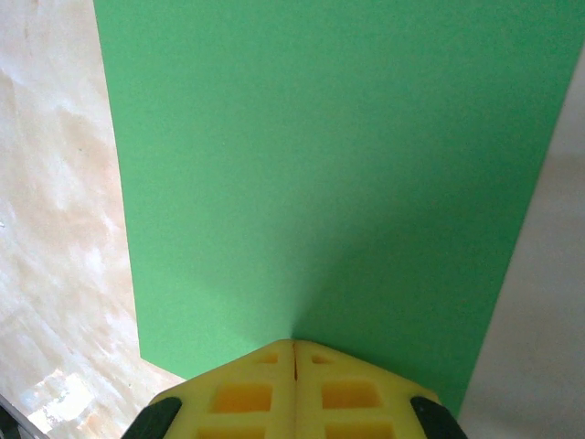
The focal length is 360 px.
Work out how far the sheet at (329, 165) is from the camera's viewpoint. Report lengths in millimeters. A rough figure will do. Format: JSON
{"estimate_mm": 70}
Work out how far the spot at (291, 215) is from the camera's viewpoint. Report lengths in millimeters. A rough figure will do. Format: JSON
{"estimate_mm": 79}
Work out how far the spot at (69, 262) is from the camera's viewpoint. Report lengths in millimeters. A rough figure will do. Format: JSON
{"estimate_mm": 141}
Work out how far the spot at (548, 344) is from the camera's viewpoint. Report lengths in millimeters. A rough figure will do. Format: JSON
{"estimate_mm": 61}
